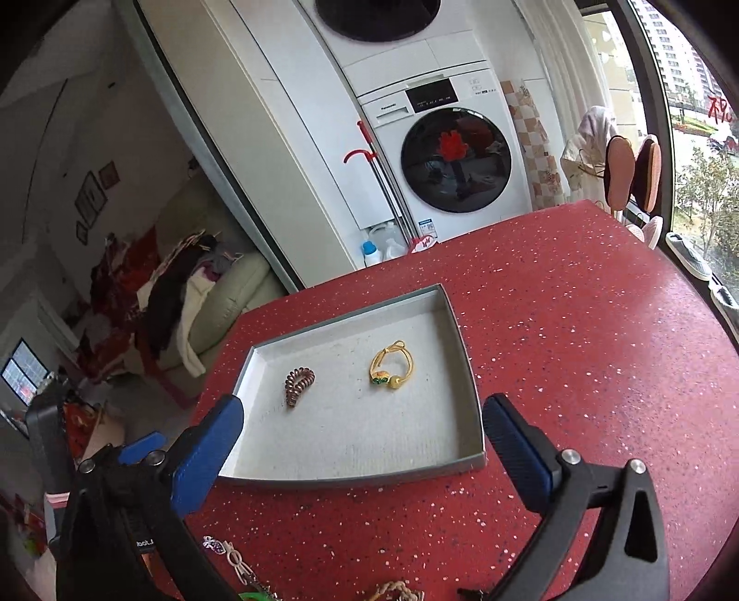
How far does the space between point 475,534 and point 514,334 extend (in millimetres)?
199

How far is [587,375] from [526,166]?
1.262 metres

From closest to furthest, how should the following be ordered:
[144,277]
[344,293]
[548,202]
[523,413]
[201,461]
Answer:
[201,461] → [523,413] → [344,293] → [548,202] → [144,277]

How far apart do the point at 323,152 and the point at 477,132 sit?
0.687 meters

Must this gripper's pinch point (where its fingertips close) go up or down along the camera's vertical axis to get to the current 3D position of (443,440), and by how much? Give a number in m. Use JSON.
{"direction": "down", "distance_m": 0.071}

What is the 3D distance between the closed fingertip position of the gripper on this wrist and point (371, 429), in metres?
0.151

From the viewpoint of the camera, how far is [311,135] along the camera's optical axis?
107.5cm

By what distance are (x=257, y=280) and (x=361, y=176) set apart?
0.660 m

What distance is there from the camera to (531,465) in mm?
64

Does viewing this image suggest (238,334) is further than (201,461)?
Yes

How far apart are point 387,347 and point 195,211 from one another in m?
1.565

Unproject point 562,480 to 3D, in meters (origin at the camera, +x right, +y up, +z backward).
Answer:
(0.055, -0.045, -0.054)

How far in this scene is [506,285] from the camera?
32.3 centimetres

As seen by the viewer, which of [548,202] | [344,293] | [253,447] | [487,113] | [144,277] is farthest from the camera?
[144,277]

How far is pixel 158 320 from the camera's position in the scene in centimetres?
100.3

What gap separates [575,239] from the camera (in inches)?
12.40

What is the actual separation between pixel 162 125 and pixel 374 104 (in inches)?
67.44

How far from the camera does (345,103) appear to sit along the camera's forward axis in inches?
37.71

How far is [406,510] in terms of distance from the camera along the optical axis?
0.620 ft

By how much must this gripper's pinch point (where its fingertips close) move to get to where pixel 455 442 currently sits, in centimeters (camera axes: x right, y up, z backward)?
(7.8, -7.1, -8.6)

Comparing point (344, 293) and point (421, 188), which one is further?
point (421, 188)

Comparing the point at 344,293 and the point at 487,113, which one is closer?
the point at 344,293

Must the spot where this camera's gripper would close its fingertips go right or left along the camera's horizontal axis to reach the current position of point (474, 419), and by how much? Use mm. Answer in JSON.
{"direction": "right", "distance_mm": 95}

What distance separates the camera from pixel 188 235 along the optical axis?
1.205 m

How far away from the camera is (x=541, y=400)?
205 millimetres

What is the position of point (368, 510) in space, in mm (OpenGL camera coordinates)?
(6, -166, -201)

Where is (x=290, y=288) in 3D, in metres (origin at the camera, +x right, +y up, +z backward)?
(-0.342, 0.128, -1.327)
